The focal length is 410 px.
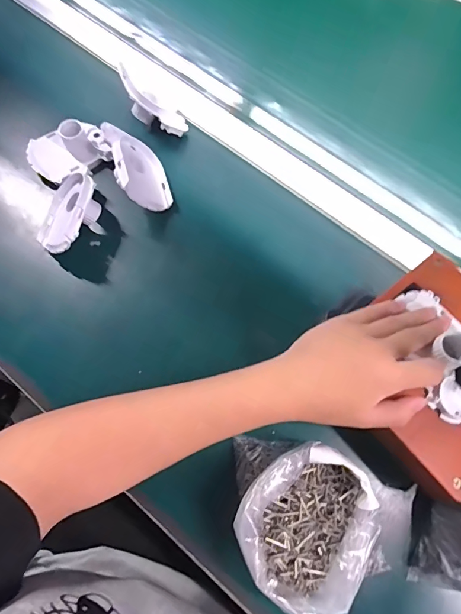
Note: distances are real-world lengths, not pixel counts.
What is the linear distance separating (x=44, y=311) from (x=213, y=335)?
17.5 centimetres

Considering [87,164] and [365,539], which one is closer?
[365,539]

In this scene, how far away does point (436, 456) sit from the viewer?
31.0 cm

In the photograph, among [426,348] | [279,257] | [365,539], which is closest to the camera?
[365,539]

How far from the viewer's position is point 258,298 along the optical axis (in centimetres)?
43.3

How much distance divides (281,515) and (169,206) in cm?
32.4

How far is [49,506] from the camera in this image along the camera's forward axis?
28.5cm

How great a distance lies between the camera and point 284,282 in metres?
0.438

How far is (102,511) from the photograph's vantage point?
46.4 cm

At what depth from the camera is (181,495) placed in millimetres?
404

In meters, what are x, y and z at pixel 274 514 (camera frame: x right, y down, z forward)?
(0.034, 0.162, 0.318)

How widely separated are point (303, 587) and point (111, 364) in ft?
0.816

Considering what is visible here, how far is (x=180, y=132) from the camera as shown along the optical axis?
1.571 feet

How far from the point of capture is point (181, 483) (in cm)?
41.0

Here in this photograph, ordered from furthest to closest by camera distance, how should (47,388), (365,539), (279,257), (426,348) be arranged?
1. (279,257)
2. (47,388)
3. (426,348)
4. (365,539)

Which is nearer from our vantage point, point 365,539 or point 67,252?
point 365,539

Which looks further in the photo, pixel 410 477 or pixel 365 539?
pixel 410 477

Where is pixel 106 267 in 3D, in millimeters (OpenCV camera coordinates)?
(-132, -42, 432)

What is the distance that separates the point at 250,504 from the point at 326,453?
0.228ft

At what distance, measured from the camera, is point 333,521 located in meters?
0.319

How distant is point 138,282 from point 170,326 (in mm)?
59

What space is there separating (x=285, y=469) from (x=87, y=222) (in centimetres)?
31.3

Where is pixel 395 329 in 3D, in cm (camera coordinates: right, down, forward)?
(12.9, 1.7, 32.0)
